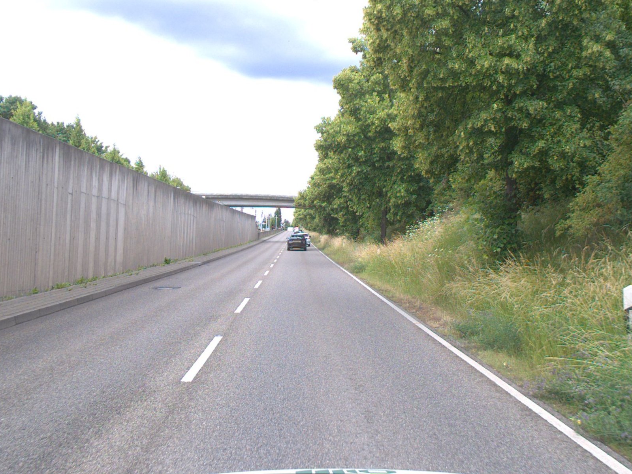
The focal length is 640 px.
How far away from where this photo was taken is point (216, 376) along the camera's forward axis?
22.9ft

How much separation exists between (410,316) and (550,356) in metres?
5.11

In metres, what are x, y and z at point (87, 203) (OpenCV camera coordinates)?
(-6.11, -0.85, 17.01)

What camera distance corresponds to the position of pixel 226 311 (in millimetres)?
12912

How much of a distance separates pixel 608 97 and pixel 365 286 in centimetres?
955

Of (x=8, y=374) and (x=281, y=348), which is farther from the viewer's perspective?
(x=281, y=348)

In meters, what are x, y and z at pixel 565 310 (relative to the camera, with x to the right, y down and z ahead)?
(3.12, 0.87, 8.00)

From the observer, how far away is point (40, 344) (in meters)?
8.98

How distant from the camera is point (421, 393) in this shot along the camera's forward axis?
6358mm

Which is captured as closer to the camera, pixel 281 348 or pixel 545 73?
pixel 281 348

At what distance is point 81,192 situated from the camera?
16.6m

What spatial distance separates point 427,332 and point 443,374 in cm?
333

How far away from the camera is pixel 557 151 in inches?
462

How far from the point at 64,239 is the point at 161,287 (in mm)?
3810

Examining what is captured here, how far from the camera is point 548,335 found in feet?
25.6

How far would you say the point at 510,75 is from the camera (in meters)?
11.6

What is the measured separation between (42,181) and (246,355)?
26.6 feet

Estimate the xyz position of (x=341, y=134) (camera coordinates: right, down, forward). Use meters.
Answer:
(1.30, -4.90, 31.99)

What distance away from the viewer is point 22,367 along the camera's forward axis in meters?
7.36

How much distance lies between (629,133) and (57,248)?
39.9 feet

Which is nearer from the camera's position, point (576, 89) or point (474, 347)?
point (474, 347)

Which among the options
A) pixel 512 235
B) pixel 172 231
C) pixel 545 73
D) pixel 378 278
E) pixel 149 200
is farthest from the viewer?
pixel 172 231

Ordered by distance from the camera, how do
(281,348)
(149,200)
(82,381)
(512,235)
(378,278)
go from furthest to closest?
1. (149,200)
2. (378,278)
3. (512,235)
4. (281,348)
5. (82,381)
